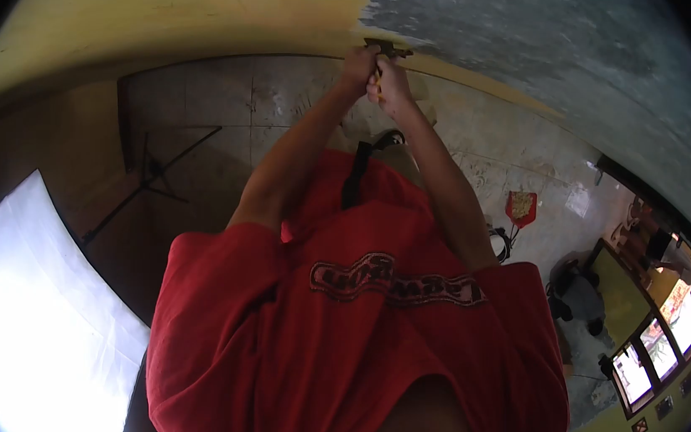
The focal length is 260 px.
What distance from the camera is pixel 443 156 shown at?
380mm

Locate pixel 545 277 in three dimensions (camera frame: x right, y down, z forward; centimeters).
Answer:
(190.8, 54.6, 185.9)

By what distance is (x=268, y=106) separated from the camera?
1173mm

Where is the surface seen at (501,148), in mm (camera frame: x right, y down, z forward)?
(930, -416, 1310)

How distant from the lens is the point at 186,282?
207 millimetres

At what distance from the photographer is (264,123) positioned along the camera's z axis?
1.213 m

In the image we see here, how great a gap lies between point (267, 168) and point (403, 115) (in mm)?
234

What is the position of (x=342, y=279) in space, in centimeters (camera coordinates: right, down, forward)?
(-0.3, 5.9, 23.6)

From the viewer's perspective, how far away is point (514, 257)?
170.9 cm

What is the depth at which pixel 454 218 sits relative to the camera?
36.6cm

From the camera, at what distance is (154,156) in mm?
1113

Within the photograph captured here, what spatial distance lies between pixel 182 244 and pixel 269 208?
0.397ft

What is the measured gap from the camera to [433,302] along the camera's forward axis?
0.229 meters

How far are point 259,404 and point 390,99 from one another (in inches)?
17.40

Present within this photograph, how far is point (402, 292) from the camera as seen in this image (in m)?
0.247

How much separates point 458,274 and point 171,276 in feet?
1.034

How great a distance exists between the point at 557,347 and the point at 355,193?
34.2 cm
